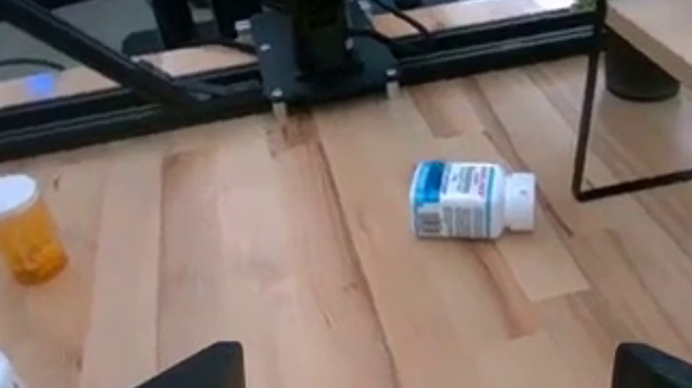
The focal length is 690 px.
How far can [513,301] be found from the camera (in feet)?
1.399

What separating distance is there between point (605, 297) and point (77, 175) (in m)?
0.436

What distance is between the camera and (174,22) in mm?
1321

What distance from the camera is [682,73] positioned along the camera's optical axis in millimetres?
352

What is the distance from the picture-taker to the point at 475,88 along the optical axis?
657 mm

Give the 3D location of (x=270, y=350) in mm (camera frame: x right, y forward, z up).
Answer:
(-45, 415, -95)

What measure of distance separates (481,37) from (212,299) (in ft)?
1.336

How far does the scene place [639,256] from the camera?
447 millimetres

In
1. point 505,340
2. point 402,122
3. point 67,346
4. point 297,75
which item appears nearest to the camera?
point 505,340

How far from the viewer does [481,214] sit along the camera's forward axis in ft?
1.511

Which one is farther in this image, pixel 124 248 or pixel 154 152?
pixel 154 152

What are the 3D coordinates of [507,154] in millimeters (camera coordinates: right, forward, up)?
(131, 563, 31)

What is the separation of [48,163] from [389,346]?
379 mm

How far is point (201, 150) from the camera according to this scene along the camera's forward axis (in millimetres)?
615

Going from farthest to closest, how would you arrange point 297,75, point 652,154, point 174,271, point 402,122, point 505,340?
point 297,75 > point 402,122 > point 652,154 > point 174,271 > point 505,340

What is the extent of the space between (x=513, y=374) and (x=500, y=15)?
19.39 inches

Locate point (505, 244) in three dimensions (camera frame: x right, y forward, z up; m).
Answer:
(0.109, 0.471, -0.035)

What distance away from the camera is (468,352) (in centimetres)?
39.6

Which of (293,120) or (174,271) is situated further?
(293,120)

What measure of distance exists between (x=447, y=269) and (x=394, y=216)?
7.1 cm

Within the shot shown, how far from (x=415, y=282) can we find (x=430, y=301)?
0.021 m

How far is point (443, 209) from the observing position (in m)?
0.465
